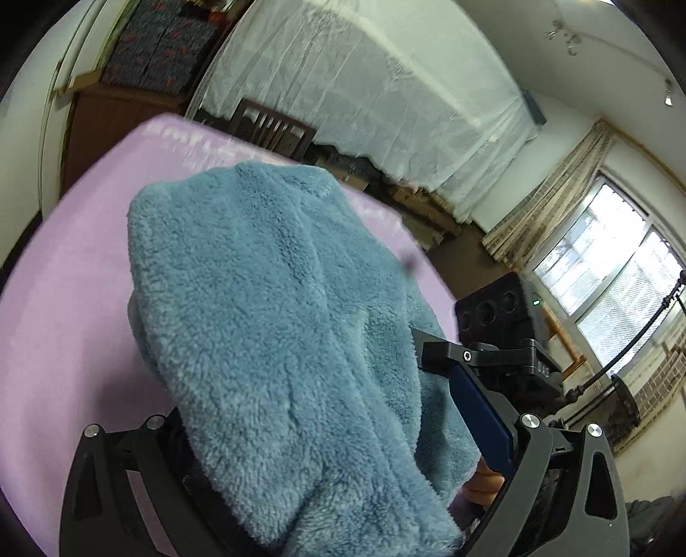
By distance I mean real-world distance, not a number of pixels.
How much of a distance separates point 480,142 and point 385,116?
0.66 m

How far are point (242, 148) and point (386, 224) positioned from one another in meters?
0.46

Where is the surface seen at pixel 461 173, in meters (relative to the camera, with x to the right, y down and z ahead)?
(0.724, -0.729, 1.397)

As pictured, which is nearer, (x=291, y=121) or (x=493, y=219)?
(x=291, y=121)

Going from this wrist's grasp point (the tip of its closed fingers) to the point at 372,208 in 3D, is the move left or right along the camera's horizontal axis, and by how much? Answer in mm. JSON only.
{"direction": "right", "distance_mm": 88}

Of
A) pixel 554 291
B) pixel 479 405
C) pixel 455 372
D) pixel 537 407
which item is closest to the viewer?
pixel 479 405

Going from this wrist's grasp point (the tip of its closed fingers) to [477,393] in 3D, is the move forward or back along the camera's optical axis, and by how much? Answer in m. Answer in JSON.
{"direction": "back", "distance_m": 0.045}

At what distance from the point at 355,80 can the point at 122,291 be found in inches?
47.15

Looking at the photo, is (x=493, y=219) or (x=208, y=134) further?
(x=493, y=219)

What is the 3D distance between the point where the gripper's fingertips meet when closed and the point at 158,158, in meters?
0.45

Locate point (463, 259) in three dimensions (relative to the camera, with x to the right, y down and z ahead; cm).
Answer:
(81.2, -22.3, 165.7)

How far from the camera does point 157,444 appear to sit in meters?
0.05

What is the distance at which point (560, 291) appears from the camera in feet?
4.45

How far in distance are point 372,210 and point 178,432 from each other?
797mm

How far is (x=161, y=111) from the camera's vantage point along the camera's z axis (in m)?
0.69

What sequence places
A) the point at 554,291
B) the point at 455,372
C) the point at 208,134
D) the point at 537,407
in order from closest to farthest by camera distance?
the point at 455,372
the point at 537,407
the point at 208,134
the point at 554,291

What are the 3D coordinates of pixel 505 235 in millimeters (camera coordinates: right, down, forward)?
(1029, -360, 1433)

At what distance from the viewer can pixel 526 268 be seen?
138.2cm

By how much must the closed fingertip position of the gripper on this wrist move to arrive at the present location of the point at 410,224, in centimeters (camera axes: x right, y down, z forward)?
(41.6, -45.8, 146.2)

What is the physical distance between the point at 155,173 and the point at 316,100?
908mm

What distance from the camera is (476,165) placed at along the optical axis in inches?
53.94

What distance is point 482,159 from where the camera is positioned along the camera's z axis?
1.34 meters

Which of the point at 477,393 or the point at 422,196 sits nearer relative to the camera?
the point at 477,393

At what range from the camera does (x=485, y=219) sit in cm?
159.4

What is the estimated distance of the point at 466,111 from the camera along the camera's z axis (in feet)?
3.67

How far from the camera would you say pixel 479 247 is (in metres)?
1.60

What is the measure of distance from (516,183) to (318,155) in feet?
4.29
